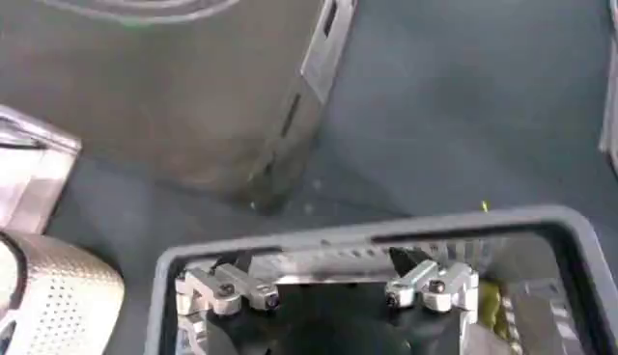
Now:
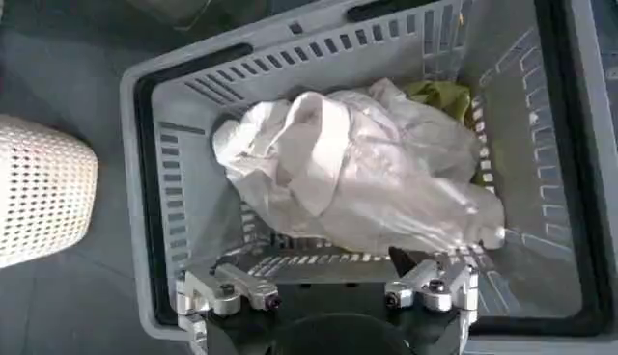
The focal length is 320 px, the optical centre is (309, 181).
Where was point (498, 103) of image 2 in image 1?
[531, 322]
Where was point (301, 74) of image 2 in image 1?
[331, 263]
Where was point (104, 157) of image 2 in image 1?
[132, 290]
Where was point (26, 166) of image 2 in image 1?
[59, 300]
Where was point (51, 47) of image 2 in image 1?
[112, 181]
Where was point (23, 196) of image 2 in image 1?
[46, 332]
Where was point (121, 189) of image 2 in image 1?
[140, 324]
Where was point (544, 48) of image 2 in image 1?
[572, 313]
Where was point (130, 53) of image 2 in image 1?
[176, 195]
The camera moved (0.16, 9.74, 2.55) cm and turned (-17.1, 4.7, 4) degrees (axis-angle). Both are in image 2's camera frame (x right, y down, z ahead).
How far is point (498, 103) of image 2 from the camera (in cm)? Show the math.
In image 1: (531, 322)
Lens distortion: small
Without the rotation = (531, 322) rotated by (17.1, -4.7, -4) degrees = (485, 202)
Disparity in y = 202 − 103 = 99 px
Pixels from centre = 202 − 181 = 21 px
Depth = (focal length × move down − pixels from centre × move ahead) / disparity = (320 × 9.74 − 21 × 2.55) / 99 = (3116.8 − 53.55) / 99 = 3063.25 / 99 = 30.9 cm
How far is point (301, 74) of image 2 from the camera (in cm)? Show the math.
In image 1: (331, 263)
Lens distortion: small
Without the rotation = (331, 263) rotated by (17.1, -4.7, -4) degrees = (306, 165)
Disparity in y = 165 − 74 = 91 px
Pixels from centre = 165 − 181 = -16 px
Depth = (focal length × move down − pixels from centre × move ahead) / disparity = (320 × 9.74 − (-16) × 2.55) / 91 = (3116.8 − (-40.8)) / 91 = 3157.6 / 91 = 34.7 cm
